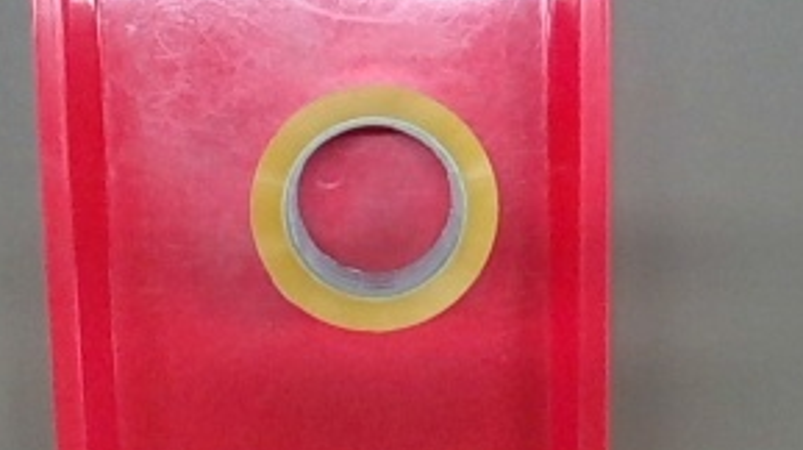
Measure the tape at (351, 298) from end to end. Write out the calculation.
Real size ≈ 11.1 cm
Edge pixels: (251, 209), (498, 209)
Size in the image = 498 - 251 = 247 px
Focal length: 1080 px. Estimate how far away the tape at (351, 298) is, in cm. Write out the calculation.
Depth = focal length × real size / size in the image = 1080 × 11.1 / 247 = 48.5 cm
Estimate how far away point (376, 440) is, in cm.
54.6
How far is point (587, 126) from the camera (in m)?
0.505
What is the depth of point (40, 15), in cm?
49.0
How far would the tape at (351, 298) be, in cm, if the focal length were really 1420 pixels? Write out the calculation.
Depth = focal length × real size / size in the image = 1420 × 11.1 / 247 = 63.8 cm
